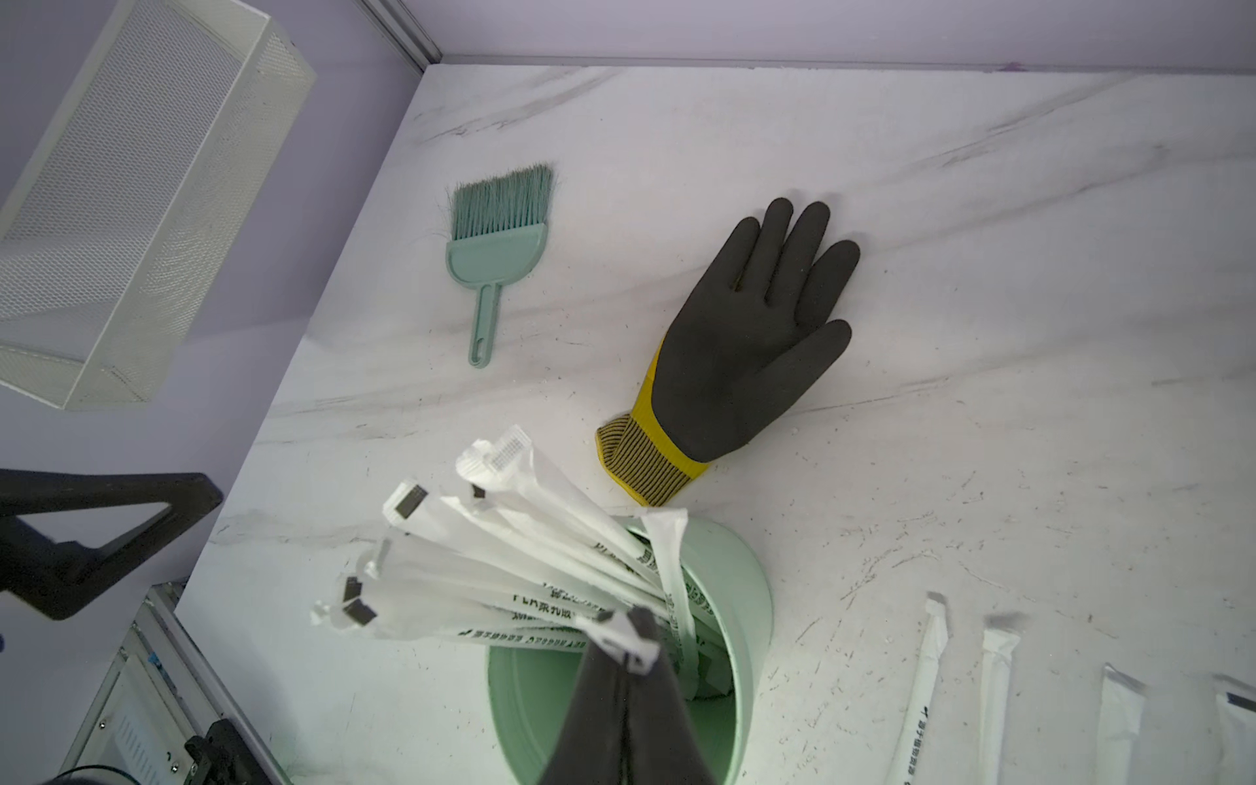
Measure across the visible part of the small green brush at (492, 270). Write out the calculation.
Actual size ~ 19.1 cm
Edge pixels: (481, 368), (504, 175)
Apparent size = sqrt((504 - 481)**2 + (368 - 175)**2) = 194 px
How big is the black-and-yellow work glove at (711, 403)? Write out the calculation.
Actual size ~ 21.3 cm
Edge pixels: (644, 503), (820, 244)
Apparent size = sqrt((820 - 644)**2 + (503 - 244)**2) = 313 px
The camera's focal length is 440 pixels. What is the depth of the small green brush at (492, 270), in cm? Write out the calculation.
Depth = focal length * actual size / apparent size = 440 * 19.1 / 194 = 43.3 cm
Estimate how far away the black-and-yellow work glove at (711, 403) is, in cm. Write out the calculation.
Depth = focal length * actual size / apparent size = 440 * 21.3 / 313 = 29.9 cm
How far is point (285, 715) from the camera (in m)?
0.410
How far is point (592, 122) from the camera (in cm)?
44.2
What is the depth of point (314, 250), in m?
0.543
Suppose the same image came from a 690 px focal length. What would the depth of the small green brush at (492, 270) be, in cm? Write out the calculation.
Depth = focal length * actual size / apparent size = 690 * 19.1 / 194 = 67.9 cm
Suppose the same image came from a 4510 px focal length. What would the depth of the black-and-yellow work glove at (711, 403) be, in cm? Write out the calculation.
Depth = focal length * actual size / apparent size = 4510 * 21.3 / 313 = 306.9 cm
